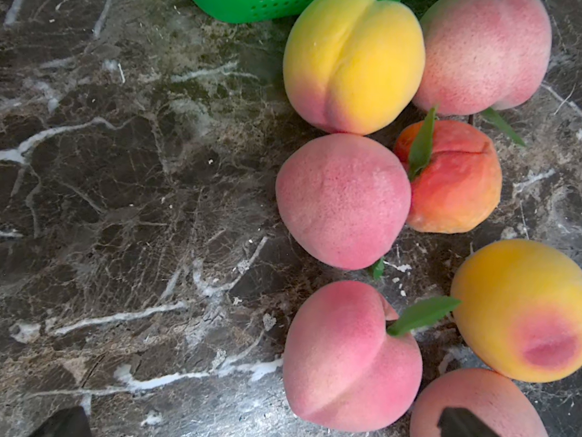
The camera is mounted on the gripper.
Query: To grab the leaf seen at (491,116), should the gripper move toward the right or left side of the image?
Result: right
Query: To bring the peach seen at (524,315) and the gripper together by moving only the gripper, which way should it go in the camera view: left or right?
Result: right
